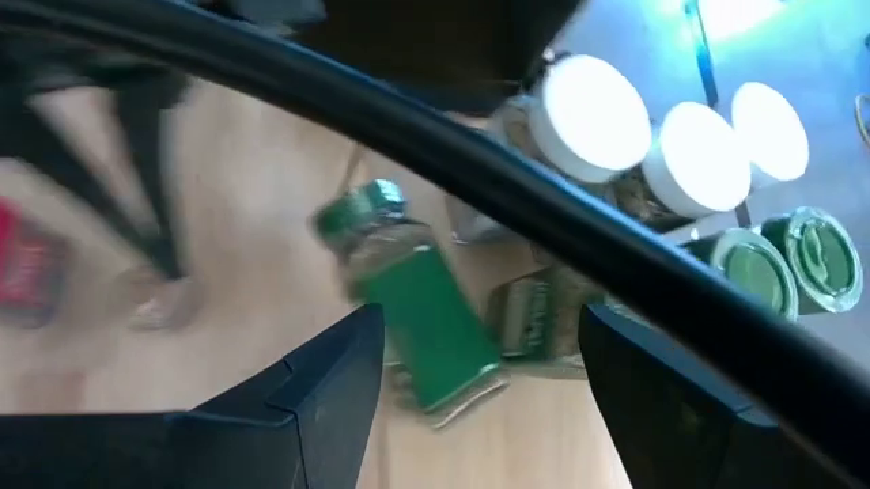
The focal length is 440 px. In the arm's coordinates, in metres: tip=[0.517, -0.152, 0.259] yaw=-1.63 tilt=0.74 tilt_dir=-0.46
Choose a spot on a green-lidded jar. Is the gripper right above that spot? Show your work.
Green-lidded jar: pixel (409, 306)
Where the gripper would land: (404, 345)
Gap right in the picture ≈ 0.002 m
Gap up in the picture ≈ 0.015 m
Picture right, in the arm's axes = (cos(yaw), sin(yaw)) = (cos(-1.63), sin(-1.63)) = (-0.059, -0.998)
Picture up, in the arm's axes = (-sin(yaw), cos(yaw)) = (0.998, -0.059)
Move = gap right × picture right + gap up × picture up = 0.002 × (-0.059, -0.998) + 0.015 × (0.998, -0.059) = (0.015, -0.003) m
New position = tip + move = (0.517, -0.152) + (0.015, -0.003) = (0.532, -0.155) m
Length of the move = √(0.015² + (-0.003)²) = 0.015 m
Lined up (within 0.02 m)? 0.015 < 0.02, so yes
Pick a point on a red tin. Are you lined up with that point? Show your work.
Red tin: pixel (25, 273)
Where the gripper would land: (404, 345)
Gap right in the picture ≈ -0.191 m
Gap up in the picture ≈ 0.045 m
Picture right, in the arm's axes = (cos(yaw), sin(yaw)) = (cos(-1.63), sin(-1.63)) = (-0.059, -0.998)
Picture up, in the arm's axes = (-sin(yaw), cos(yaw)) = (0.998, -0.059)
Move = gap right × picture right + gap up × picture up = -0.191 × (-0.059, -0.998) + 0.045 × (0.998, -0.059) = (0.056, 0.188) m
New position = tip + move = (0.517, -0.152) + (0.056, 0.188) = (0.573, 0.036) m
Length of the move = √(0.056² + 0.188²) = 0.196 m
Lined up (within 0.02 m)? 0.196 ≥ 0.02, so no
